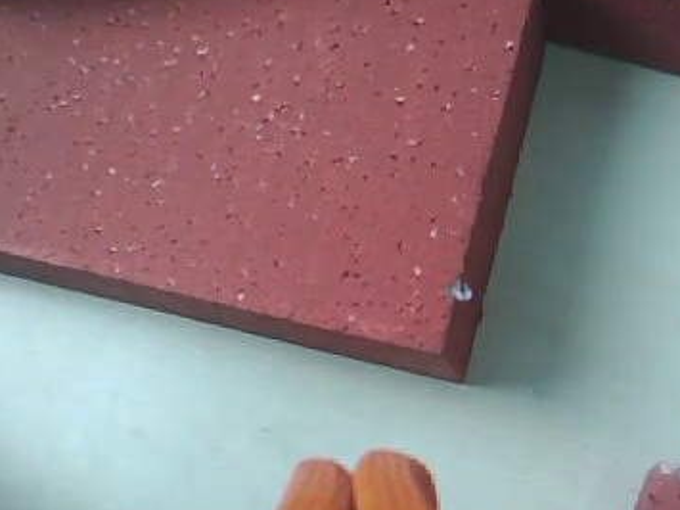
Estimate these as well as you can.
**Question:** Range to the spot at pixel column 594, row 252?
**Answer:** 11.5 inches.

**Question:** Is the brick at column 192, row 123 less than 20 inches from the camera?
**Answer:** Yes.

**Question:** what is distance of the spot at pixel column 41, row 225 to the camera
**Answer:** 11.2 inches.

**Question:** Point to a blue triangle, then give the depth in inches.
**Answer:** Can't see any blue triangle.

